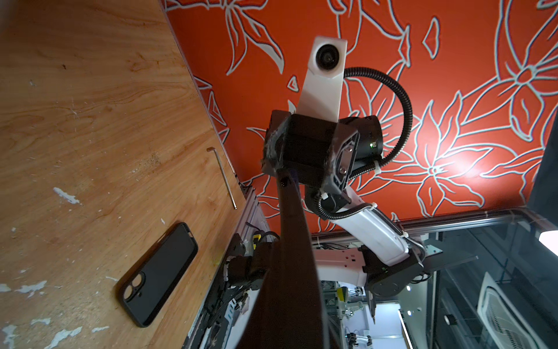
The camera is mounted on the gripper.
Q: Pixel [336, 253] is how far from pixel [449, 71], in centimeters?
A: Approximately 53.7 cm
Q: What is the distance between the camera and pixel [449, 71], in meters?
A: Approximately 0.521 m
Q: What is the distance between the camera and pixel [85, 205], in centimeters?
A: Approximately 25.1 cm
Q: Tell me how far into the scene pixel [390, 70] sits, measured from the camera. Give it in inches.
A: Approximately 21.2 in
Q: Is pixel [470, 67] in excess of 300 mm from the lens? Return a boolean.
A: True
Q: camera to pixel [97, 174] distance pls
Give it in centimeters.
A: Approximately 27.1 cm
